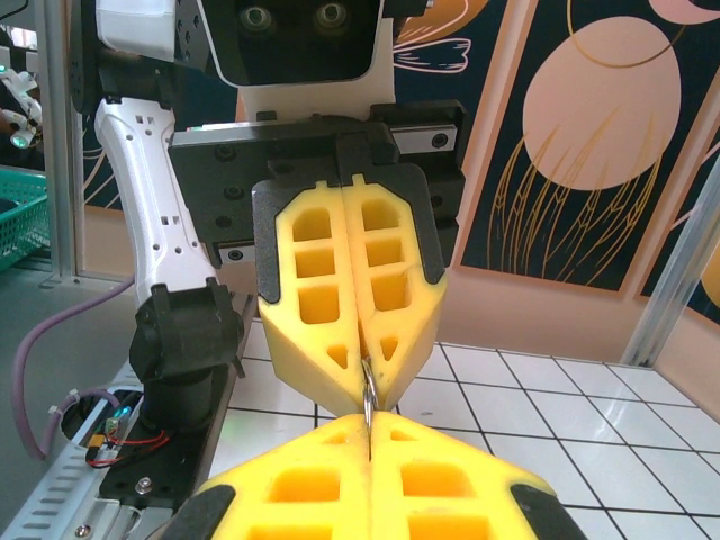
Checking pixel (173, 305) against pixel (556, 98), the one with less depth is pixel (173, 305).
Pixel (289, 26) has a depth from the camera of 4.4 inches.
Between pixel (551, 81) and pixel (87, 343), the more distant from the lens is pixel (551, 81).
